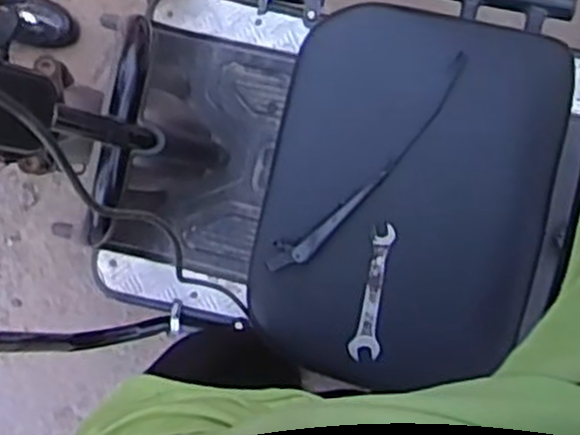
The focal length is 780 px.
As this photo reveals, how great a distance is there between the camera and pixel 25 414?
1.718 metres

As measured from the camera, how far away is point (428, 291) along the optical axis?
93.0 cm

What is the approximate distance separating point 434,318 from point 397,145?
213 millimetres

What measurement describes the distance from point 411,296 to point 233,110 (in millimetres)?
589

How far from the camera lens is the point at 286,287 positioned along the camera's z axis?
3.181 feet

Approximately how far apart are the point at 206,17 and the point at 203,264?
1.466 ft

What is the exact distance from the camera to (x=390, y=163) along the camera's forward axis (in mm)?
939

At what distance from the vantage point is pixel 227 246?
4.669 ft

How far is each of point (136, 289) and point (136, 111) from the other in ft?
1.625

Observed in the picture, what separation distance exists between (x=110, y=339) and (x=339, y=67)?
0.732 m

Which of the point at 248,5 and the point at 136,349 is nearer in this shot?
the point at 248,5

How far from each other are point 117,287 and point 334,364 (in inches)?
24.46

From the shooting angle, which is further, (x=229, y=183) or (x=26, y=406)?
(x=26, y=406)

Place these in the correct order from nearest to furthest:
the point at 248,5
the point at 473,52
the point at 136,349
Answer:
the point at 473,52 → the point at 248,5 → the point at 136,349

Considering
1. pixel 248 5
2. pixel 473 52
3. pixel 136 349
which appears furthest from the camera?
pixel 136 349

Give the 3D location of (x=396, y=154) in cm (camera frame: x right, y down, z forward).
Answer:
(12.9, -7.7, 93.6)

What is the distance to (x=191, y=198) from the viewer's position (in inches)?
54.77

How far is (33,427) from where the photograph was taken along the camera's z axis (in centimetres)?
171.8

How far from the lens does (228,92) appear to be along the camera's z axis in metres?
1.382

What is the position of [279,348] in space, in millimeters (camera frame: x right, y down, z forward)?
(-14, 167, 988)

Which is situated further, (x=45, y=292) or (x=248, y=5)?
(x=45, y=292)

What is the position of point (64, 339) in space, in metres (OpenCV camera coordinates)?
(-0.396, 0.215, 1.366)

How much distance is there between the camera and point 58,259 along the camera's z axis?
168.1 centimetres
